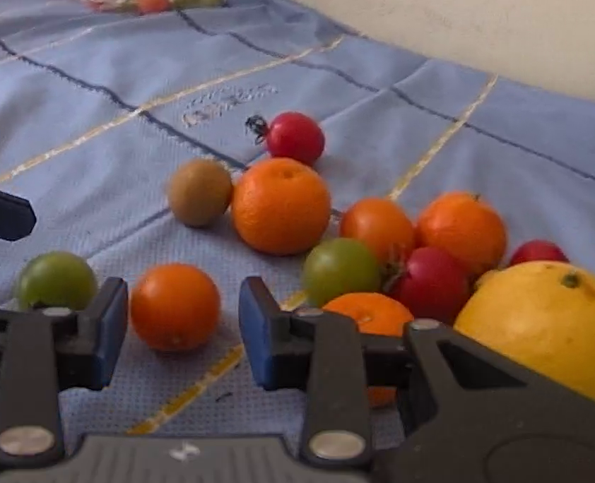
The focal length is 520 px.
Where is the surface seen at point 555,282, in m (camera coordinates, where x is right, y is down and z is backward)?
(0.074, 0.014, -0.139)

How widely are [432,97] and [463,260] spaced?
224mm

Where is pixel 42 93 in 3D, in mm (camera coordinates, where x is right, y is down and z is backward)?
(-165, -96, -307)

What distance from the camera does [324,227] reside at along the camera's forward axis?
21.3cm

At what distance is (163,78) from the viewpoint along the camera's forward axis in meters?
0.34

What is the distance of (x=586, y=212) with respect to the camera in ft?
0.88

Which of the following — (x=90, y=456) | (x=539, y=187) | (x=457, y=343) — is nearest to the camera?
(x=90, y=456)

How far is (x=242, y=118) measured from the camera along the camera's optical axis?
0.31m

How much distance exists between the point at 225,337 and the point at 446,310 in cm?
7.9

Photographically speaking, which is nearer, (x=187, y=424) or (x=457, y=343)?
(x=457, y=343)

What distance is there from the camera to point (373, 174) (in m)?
0.28

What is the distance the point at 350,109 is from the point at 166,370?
0.23m

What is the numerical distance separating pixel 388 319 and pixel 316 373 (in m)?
0.08

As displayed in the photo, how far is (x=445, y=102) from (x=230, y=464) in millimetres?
366

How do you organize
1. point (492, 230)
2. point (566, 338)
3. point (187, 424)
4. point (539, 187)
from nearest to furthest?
1. point (566, 338)
2. point (187, 424)
3. point (492, 230)
4. point (539, 187)

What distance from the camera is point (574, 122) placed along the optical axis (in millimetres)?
349

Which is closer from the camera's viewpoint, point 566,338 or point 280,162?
point 566,338

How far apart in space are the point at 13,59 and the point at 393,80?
306 millimetres

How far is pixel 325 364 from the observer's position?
8.6cm

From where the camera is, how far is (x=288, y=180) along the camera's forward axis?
0.685 ft

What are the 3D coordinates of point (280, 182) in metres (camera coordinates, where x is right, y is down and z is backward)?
(-0.007, -0.023, -0.208)

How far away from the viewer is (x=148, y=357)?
0.17 metres
